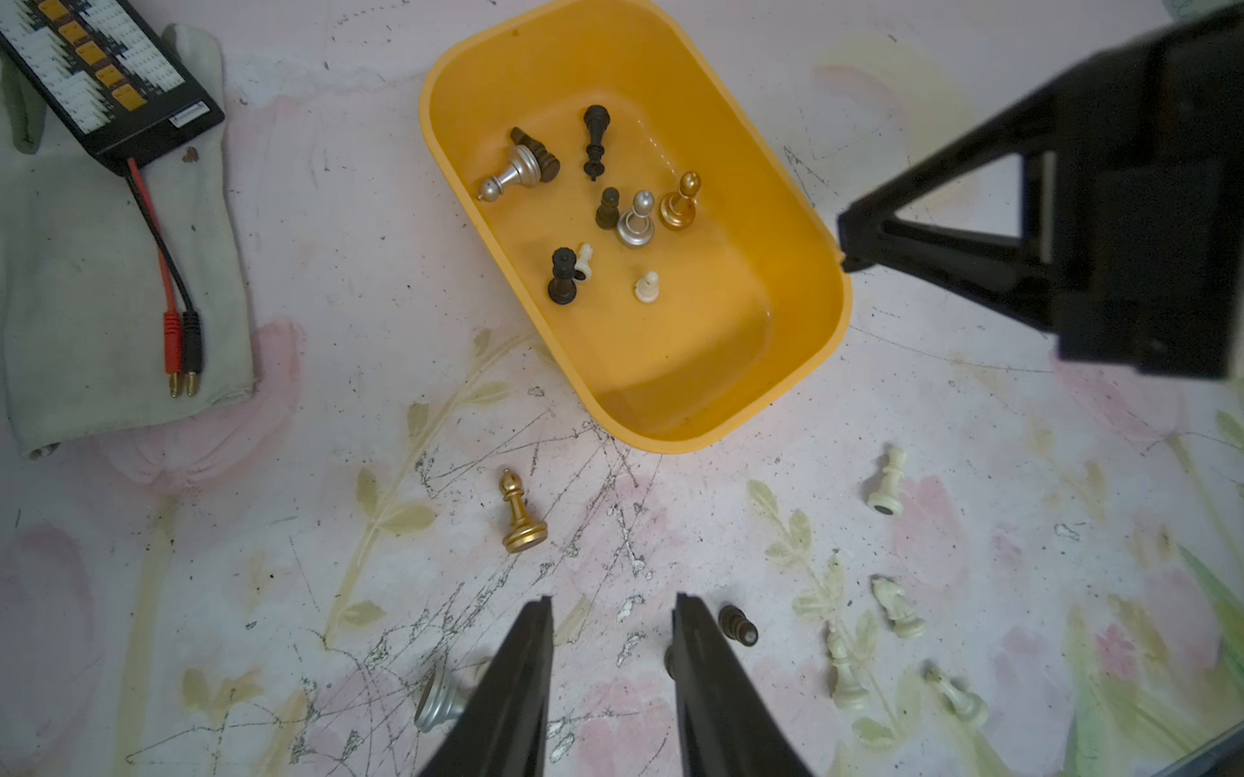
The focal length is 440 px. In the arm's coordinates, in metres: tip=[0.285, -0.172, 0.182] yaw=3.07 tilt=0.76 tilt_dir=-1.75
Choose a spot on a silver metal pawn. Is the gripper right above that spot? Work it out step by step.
Silver metal pawn: pixel (637, 228)
Spot straight below the gripper: (584, 555)
Offset right in the picture: about 0.031 m
Offset up in the picture: about 0.188 m
Picture right, in the arm's axes = (cos(yaw), sin(yaw)) = (cos(3.07), sin(3.07)) = (-0.997, 0.072)
Picture up, in the arm's axes = (-sin(yaw), cos(yaw)) = (-0.072, -0.997)
Move = offset right * picture right + offset up * picture up = 0.031 * (-0.997, 0.072) + 0.188 * (-0.072, -0.997) = (-0.044, -0.185) m
Target = tip + move = (0.285, -0.172) + (-0.044, -0.185) = (0.241, -0.357) m
Distance to move = sqrt((-0.044)^2 + (-0.185)^2) = 0.190 m
Lined up (within 0.02 m)? 0.190 >= 0.02, so no
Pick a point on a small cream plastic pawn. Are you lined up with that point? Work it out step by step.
Small cream plastic pawn: pixel (909, 627)
Spot straight below the gripper: (584, 555)
Offset right in the picture: about 0.195 m
Offset up in the picture: about -0.041 m
Picture right, in the arm's axes = (cos(yaw), sin(yaw)) = (cos(3.07), sin(3.07)) = (-0.997, 0.072)
Picture up, in the arm's axes = (-sin(yaw), cos(yaw)) = (-0.072, -0.997)
Move = offset right * picture right + offset up * picture up = 0.195 * (-0.997, 0.072) + (-0.041) * (-0.072, -0.997) = (-0.191, 0.055) m
Target = tip + move = (0.285, -0.172) + (-0.191, 0.055) = (0.094, -0.117) m
Distance to move = sqrt((-0.191)^2 + 0.055^2) = 0.199 m
Lined up (within 0.02 m)? 0.199 >= 0.02, so no
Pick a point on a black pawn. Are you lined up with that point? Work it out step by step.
Black pawn: pixel (564, 257)
Spot straight below the gripper: (584, 555)
Offset right in the picture: about -0.016 m
Offset up in the picture: about 0.149 m
Picture right, in the arm's axes = (cos(yaw), sin(yaw)) = (cos(3.07), sin(3.07)) = (-0.997, 0.072)
Picture up, in the arm's axes = (-sin(yaw), cos(yaw)) = (-0.072, -0.997)
Move = offset right * picture right + offset up * picture up = -0.016 * (-0.997, 0.072) + 0.149 * (-0.072, -0.997) = (0.005, -0.150) m
Target = tip + move = (0.285, -0.172) + (0.005, -0.150) = (0.290, -0.322) m
Distance to move = sqrt(0.005^2 + (-0.150)^2) = 0.150 m
Lined up (within 0.02 m)? 0.150 >= 0.02, so no
